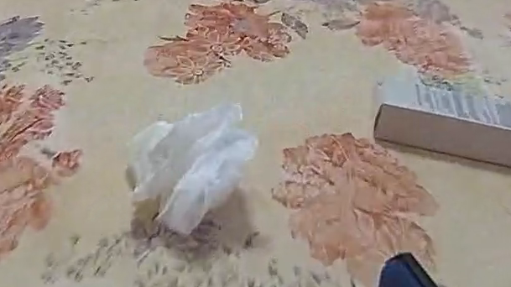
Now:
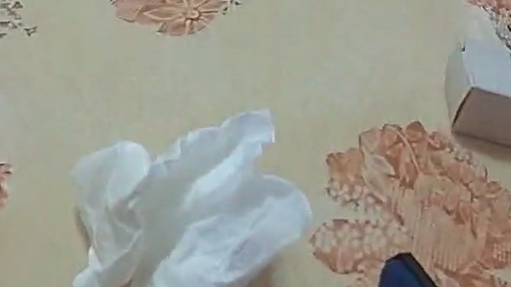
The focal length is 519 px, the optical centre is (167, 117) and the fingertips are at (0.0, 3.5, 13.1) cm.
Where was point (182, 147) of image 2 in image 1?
[190, 119]
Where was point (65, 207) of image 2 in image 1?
[118, 171]
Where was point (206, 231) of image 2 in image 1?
[204, 160]
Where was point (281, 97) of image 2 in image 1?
[255, 118]
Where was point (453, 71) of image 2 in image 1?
[375, 100]
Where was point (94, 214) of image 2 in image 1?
[139, 163]
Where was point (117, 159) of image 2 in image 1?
[153, 129]
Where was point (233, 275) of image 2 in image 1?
[219, 181]
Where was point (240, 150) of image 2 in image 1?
[224, 123]
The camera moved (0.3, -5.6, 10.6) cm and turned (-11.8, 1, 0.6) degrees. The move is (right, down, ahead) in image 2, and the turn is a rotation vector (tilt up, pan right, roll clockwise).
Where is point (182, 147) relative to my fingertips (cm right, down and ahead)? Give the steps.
In image 1: (190, 119)
Lens distortion: small
Corrected for the turn = (190, 119) rotated by (11.8, -1, -0.6) degrees = (181, 10)
Parallax in y = 10 - 147 = -137 px
Pixels from centre = 10 - 117 = -107 px
Depth = (focal length × move down - pixels from centre × move ahead) / parallax = (519 × (-5.6) - (-107) × 10.6) / (-137) = (-2906.4 - (-1134.2)) / (-137) = -1772.2 / (-137) = 12.9 cm
Right of the camera = (x - centre x) × depth / focal length = (182 - 167) × 12.9 / 519 = 0.4 cm
Down from the camera = (y - centre y) × depth / focal length = (147 - 117) × 12.9 / 519 = 0.7 cm
Offset = (right, down, depth) - fingertips = (0.4, 0.7, 12.9) - (0.0, 3.5, 13.1) = (0.4, -2.8, -0.2) cm
If I closed now, would that point be between the fingertips? no
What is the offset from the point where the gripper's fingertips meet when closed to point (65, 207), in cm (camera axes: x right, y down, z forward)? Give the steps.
In image 1: (118, 171)
Lens distortion: small
Corrected for the turn = (118, 171) rotated by (11.8, -1, -0.6) degrees = (109, 64)
Parallax in y = 64 - 207 = -143 px
Pixels from centre = 64 - 117 = -53 px
Depth = (focal length × move down - pixels from centre × move ahead) / parallax = (519 × (-5.6) - (-53) × 10.6) / (-143) = (-2906.4 - (-561.8)) / (-143) = -2344.6 / (-143) = 16.4 cm
Right of the camera = (x - centre x) × depth / focal length = (65 - 167) × 16.4 / 519 = -3.2 cm
Down from the camera = (y - centre y) × depth / focal length = (207 - 117) × 16.4 / 519 = 2.8 cm
Offset = (right, down, depth) - fingertips = (-3.2, 2.8, 16.4) - (0.0, 3.5, 13.1) = (-3.2, -0.7, 3.3) cm
If I closed now, would that point be between the fingertips? no
